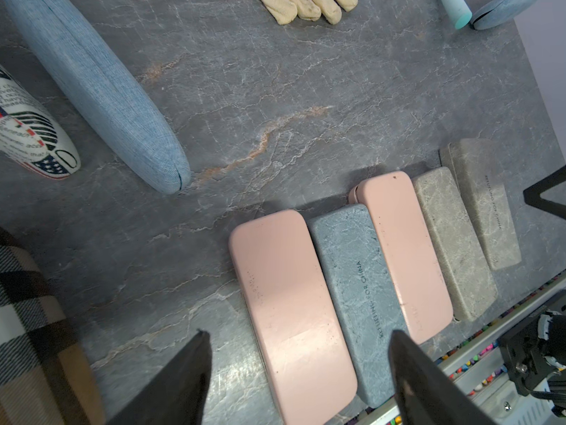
Is pixel (269, 83) nearer the camera than pixel (64, 102) is? (Y/N) N
Give the depth of pixel (214, 365) relative to the camera. Reply in plain English. The camera's distance to pixel (214, 365) comes out to 20.0 centimetres.
Does pixel (139, 240) lie farther from the camera than pixel (288, 90)? (Y/N) N
Checking: how far is pixel (196, 92) from my camera right now? Reply in plain English. Pixel (196, 92) is at a depth of 23.2 centimetres.
camera to pixel (140, 76) distance pls
Reply in plain English. The camera's distance to pixel (140, 76) comes out to 21.9 centimetres.
Determine the distance from pixel (139, 240) to pixel (269, 83). Reply in plain English. Measured point to point, pixel (139, 240) and pixel (269, 83) are 19.2 centimetres apart.
